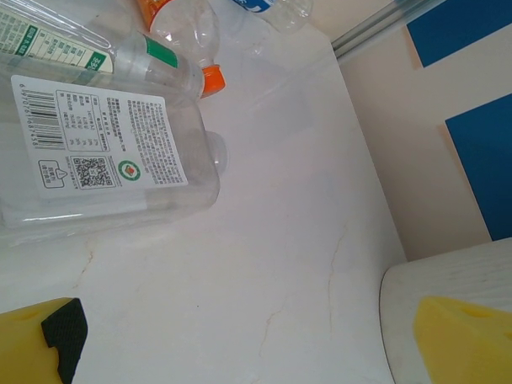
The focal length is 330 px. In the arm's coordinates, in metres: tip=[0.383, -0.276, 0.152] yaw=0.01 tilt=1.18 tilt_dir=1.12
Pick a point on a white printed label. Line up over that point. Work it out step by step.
White printed label: at (95, 140)
Where the gripper would land: (65, 344)
Error right in the image ≈ -0.028 m (measured parallel to the ground, though from here the point appears right of the landing spot)
Error up in the image ≈ 0.090 m
Image right, in the arm's axes = (cos(yaw), sin(yaw)) = (cos(0.01), sin(0.01)) = (1.000, 0.010)
Image up, in the arm's axes = (-sin(yaw), cos(yaw)) = (-0.010, 1.000)
Move = error right * image right + error up * image up = -0.028 * (1.000, 0.010) + 0.090 * (-0.010, 1.000) = (-0.029, 0.090) m
New position = tip + move = (0.383, -0.276) + (-0.029, 0.090) = (0.354, -0.186) m
Length of the move = sqrt((-0.029)^2 + 0.090^2) = 0.095 m
Lined up to begin with (within 0.02 m)? 0.095 >= 0.02, so no
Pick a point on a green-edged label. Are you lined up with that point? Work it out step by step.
Green-edged label: at (157, 50)
Where the gripper would land: (65, 344)
Error right in the image ≈ -0.006 m (measured parallel to the ground, though from here the point appears right of the landing spot)
Error up in the image ≈ 0.182 m
Image right, in the arm's axes = (cos(yaw), sin(yaw)) = (cos(0.01), sin(0.01)) = (1.000, 0.010)
Image up, in the arm's axes = (-sin(yaw), cos(yaw)) = (-0.010, 1.000)
Move = error right * image right + error up * image up = -0.006 * (1.000, 0.010) + 0.182 * (-0.010, 1.000) = (-0.008, 0.182) m
New position = tip + move = (0.383, -0.276) + (-0.008, 0.182) = (0.375, -0.094) m
Length of the move = sqrt((-0.008)^2 + 0.182^2) = 0.182 m
Lined up (within 0.02 m)? 0.182 >= 0.02, so no
